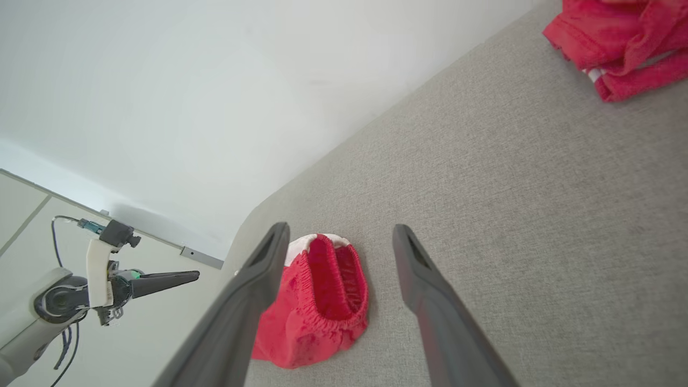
Q1. Range to the surface at (154, 102) in inches?
A1. 27.5 in

Q2. What's the distance from my viewpoint to the surface at (81, 56) in inches?
A2. 24.1 in

Q3. Distance of the surface at (202, 84) from the lens in inches?
A3. 25.2 in

Q4. What's the distance from my viewpoint to the surface at (589, 126) in inches?
A4. 7.3 in

Q5. Under 20 in from the camera, the surface at (78, 85)? Write 1 for yes and 0 for no.
A5. 0

Q6. Tell me how far into the scene the surface at (543, 95) sits, measured from the camera. I need it in inches.
A6. 8.9 in

Q7. Can you tell how far the surface at (529, 277) is from the camera in inches?
A7. 6.6 in

Q8. Taking depth into account, what's the distance between the surface at (202, 84) and the surface at (529, 277) in inches?
A8. 28.9 in

